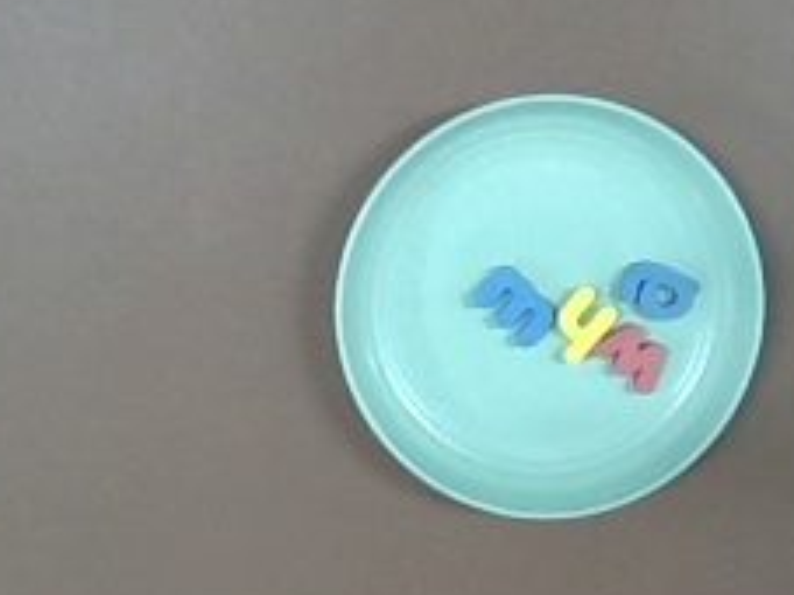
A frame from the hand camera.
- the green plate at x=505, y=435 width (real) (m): 0.201
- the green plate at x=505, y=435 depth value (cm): 66.2
